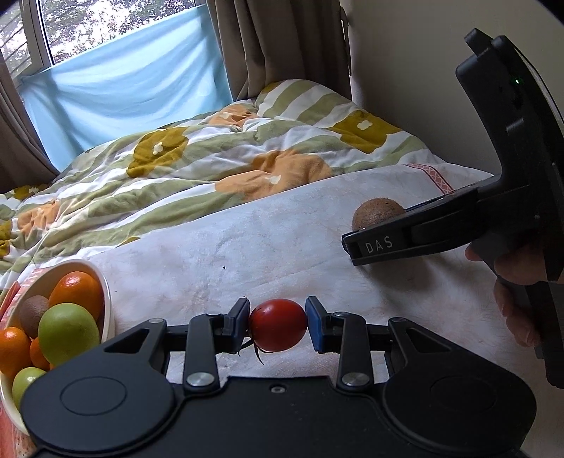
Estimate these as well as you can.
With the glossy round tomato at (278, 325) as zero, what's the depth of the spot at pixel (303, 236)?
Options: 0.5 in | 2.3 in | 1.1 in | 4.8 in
4.8 in
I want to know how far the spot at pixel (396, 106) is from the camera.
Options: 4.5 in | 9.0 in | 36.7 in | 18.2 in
36.7 in
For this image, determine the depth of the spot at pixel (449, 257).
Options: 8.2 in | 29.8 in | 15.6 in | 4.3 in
8.2 in
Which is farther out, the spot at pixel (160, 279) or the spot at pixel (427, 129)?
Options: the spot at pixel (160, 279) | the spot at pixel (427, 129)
the spot at pixel (427, 129)
